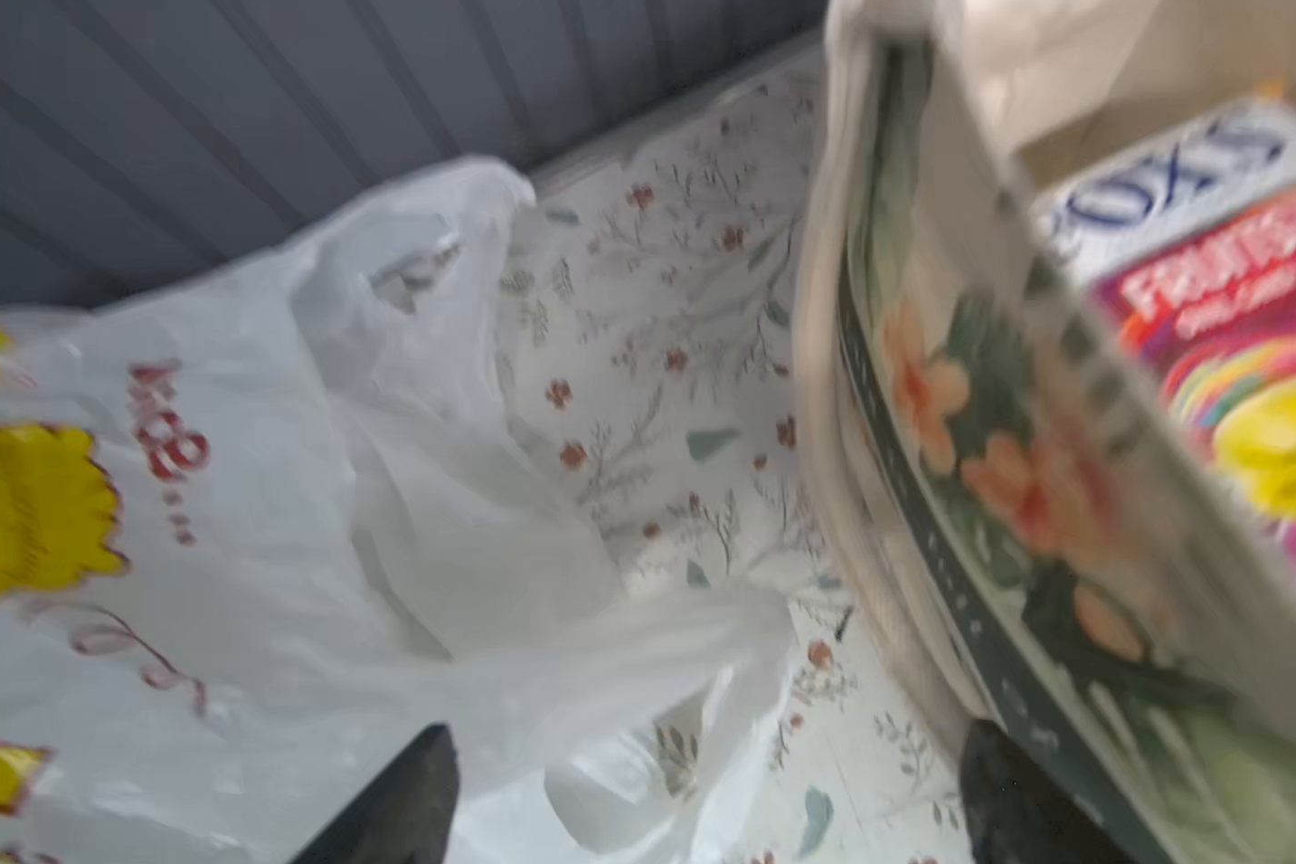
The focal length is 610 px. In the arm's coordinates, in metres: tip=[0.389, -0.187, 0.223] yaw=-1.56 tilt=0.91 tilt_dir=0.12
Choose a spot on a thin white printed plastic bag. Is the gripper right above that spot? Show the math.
Thin white printed plastic bag: at (164, 524)
Where the gripper would land: (763, 727)
Error right in the picture ≈ -0.220 m
Error up in the picture ≈ 0.068 m
Picture right, in the arm's axes = (cos(yaw), sin(yaw)) = (cos(-1.56), sin(-1.56)) = (0.011, -1.000)
Picture up, in the arm's axes = (-sin(yaw), cos(yaw)) = (1.000, 0.011)
Move = error right × picture right + error up × picture up = -0.220 × (0.011, -1.000) + 0.068 × (1.000, 0.011) = (0.066, 0.221) m
Target = tip + move = (0.389, -0.187) + (0.066, 0.221) = (0.455, 0.034) m
Length of the move = √(0.066² + 0.221²) = 0.231 m
Lined up (within 0.02 m)? 0.231 ≥ 0.02, so no
